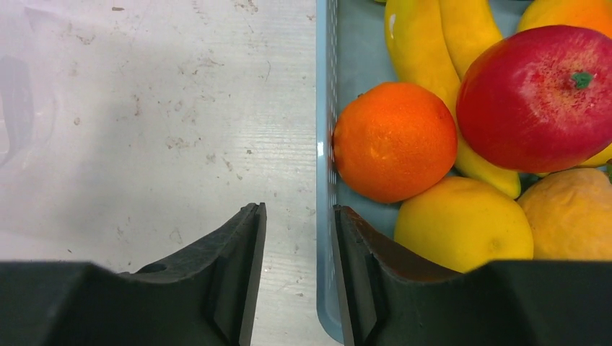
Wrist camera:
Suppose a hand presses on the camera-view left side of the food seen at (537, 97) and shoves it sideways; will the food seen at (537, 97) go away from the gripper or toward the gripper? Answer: away from the gripper
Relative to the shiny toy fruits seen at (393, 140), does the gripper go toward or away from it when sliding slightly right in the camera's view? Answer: toward
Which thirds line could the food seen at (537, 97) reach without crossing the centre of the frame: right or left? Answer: right
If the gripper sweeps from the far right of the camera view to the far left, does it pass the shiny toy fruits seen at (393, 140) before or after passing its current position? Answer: before
